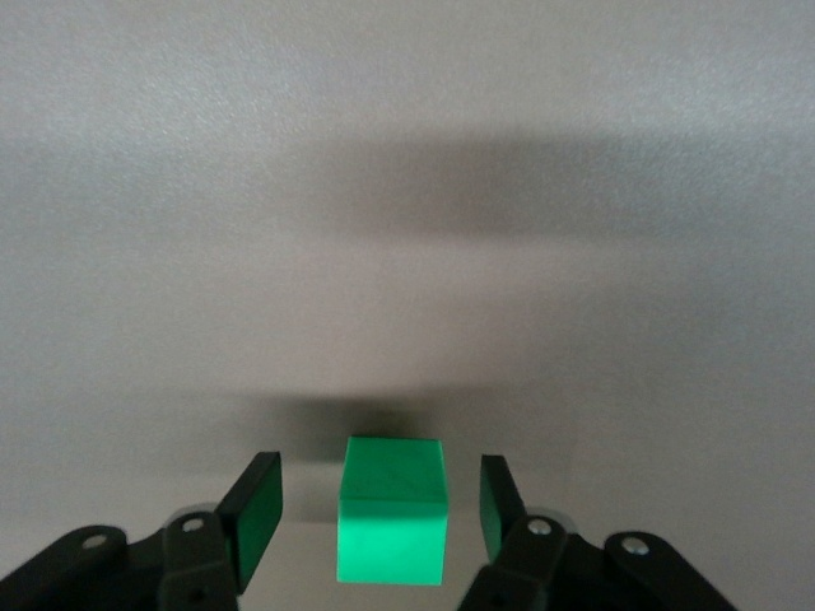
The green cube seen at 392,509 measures 1.3 in across.
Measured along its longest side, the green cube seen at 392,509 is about 1.8 in.
